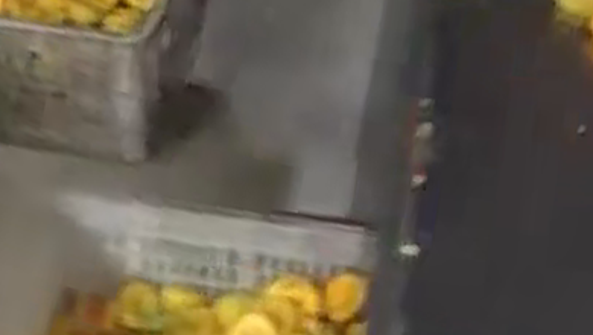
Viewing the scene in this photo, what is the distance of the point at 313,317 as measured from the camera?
1.31 m

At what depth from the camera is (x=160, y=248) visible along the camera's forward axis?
53.71 inches

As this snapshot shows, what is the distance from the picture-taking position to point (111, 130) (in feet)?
5.40

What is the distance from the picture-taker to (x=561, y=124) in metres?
1.40

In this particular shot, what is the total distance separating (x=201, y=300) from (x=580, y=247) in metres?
0.49

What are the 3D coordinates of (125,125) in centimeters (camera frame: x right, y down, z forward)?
(-25.6, -6.3, 163.3)

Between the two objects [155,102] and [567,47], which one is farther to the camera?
[155,102]

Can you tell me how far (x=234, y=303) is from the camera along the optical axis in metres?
1.35

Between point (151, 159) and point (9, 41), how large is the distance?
27.5 centimetres

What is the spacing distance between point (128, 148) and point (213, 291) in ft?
1.25

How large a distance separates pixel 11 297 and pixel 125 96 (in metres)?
0.35

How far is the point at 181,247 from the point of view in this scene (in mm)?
1356

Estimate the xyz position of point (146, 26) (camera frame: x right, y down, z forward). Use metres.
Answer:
(-0.220, -0.207, 1.608)

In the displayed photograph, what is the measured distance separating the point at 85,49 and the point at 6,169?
222 mm

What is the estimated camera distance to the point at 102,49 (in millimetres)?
1598

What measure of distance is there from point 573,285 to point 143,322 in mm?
563

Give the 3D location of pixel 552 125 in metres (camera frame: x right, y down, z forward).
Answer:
(0.318, -0.052, 1.423)

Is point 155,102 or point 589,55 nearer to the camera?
point 589,55

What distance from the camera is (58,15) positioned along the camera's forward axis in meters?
1.56

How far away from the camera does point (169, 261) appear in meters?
1.37
